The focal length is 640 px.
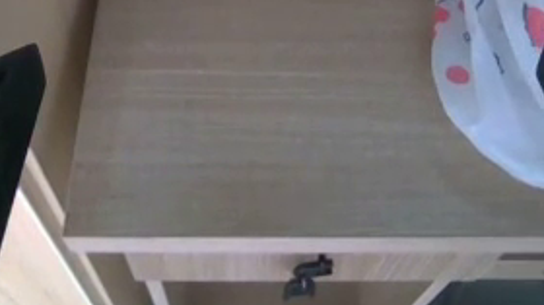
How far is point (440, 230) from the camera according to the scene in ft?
1.44

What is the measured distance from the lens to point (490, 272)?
0.56 m

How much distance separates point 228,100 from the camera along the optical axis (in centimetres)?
47.2

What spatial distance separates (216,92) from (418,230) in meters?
0.17

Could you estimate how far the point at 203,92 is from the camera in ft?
1.55

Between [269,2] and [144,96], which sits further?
[269,2]

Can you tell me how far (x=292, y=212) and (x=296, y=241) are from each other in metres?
0.02

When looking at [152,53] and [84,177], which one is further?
[152,53]

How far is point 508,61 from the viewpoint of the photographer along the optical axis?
1.425ft

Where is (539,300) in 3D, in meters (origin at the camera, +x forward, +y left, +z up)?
(1.177, -0.450, -0.250)

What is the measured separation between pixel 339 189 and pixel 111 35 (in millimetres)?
209

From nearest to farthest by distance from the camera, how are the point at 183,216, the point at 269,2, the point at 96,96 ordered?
1. the point at 183,216
2. the point at 96,96
3. the point at 269,2

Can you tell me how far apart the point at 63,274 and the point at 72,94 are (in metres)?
0.19

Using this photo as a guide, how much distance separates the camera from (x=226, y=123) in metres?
0.46

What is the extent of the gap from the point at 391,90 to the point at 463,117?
70mm

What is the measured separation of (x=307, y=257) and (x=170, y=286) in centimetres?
25.2

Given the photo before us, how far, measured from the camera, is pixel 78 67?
0.51m

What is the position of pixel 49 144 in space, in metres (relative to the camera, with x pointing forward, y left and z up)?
(0.459, 0.162, 0.005)

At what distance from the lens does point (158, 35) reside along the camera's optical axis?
496 mm

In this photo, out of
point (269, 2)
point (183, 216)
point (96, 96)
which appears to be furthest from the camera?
point (269, 2)

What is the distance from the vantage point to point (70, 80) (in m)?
0.50

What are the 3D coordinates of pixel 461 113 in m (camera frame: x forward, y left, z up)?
(0.434, -0.121, 0.025)
